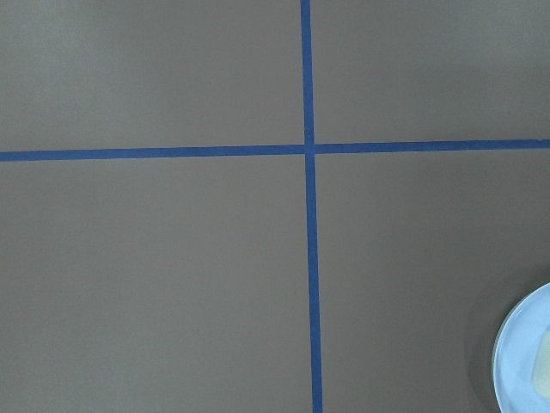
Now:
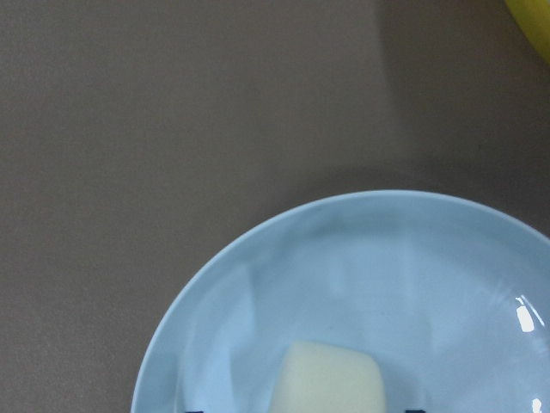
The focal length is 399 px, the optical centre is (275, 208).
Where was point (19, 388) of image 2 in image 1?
[341, 390]
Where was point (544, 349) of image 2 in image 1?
out of view
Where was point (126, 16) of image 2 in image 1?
[389, 214]
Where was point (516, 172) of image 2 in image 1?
out of view
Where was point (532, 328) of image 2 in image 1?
out of view
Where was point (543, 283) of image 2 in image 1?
out of view
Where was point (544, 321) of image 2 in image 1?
out of view
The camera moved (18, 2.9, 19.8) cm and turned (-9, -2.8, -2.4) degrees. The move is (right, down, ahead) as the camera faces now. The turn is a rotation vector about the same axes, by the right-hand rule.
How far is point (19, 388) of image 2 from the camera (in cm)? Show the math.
Same point in image 1: (341, 390)
Lens distortion: small
Corrected for the turn = (341, 390) rotated by (9, 2.8, 2.4) degrees = (351, 323)
Shift in x = 351 - 19 = 332 px
Pixels from centre = 351 - 275 = 76 px
Depth = (focal length · move right - pixels from centre · move ahead) / shift = (399 · 18 - 76 · 19.8) / 332 = (7182 - 1504.8) / 332 = 5677.2 / 332 = 17.1 cm
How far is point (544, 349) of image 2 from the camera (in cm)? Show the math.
Same point in image 1: out of view, so can't triangulate
Depth by eye ≈ 15.4 cm
